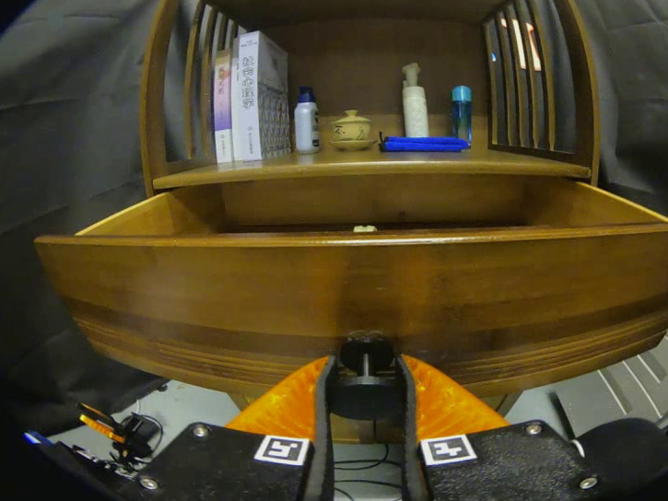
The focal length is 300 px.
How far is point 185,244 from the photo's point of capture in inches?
5.65

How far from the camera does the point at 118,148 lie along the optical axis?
69.7cm

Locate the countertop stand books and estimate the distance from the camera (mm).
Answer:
(251,98), 384 mm

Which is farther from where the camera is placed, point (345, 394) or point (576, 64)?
point (576, 64)

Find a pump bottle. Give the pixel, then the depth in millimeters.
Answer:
(415, 103), 467 millimeters

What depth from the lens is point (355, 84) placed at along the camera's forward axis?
1.763 ft

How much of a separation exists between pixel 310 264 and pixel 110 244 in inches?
5.21

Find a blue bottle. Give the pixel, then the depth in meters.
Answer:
(461, 112), 0.452 meters

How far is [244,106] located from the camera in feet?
1.280

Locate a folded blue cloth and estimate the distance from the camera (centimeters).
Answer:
(424, 143), 42.9 centimeters

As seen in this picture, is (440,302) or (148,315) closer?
(440,302)

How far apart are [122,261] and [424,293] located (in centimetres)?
17.6

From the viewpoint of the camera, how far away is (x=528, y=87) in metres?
0.332

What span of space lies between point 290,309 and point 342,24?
2.223 feet

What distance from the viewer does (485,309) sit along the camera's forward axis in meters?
0.137

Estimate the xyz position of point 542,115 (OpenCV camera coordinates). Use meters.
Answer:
(0.316, -0.238, 0.338)

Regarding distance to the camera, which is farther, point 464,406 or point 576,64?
point 576,64

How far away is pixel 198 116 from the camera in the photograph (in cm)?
40.1

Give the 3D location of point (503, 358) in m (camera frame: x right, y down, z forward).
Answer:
(0.099, 0.077, 0.150)

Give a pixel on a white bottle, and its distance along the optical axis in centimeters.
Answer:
[306,123], 46.5 centimeters

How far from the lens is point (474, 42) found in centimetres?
45.2

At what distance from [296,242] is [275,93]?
17.68 inches

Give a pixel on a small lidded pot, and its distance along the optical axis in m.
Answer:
[352, 130], 0.471 m
